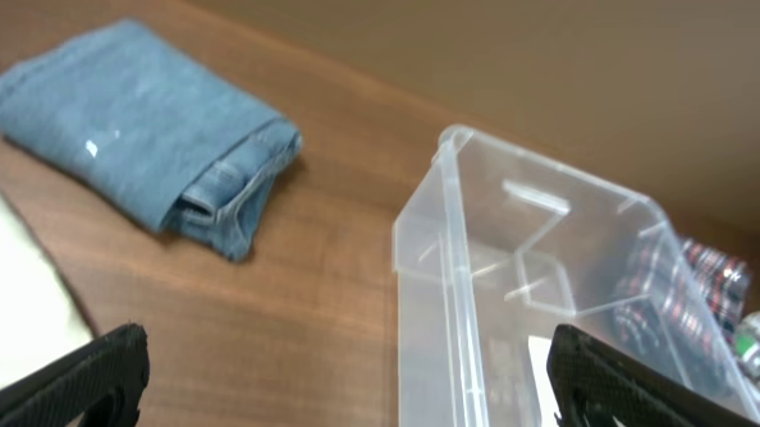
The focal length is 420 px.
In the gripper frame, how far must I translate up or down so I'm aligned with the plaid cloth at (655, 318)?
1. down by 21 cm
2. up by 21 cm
1. down by 21 cm
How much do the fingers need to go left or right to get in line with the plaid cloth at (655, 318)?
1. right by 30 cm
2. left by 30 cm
1. right by 30 cm
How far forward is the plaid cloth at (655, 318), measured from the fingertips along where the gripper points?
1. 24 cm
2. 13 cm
1. 24 cm
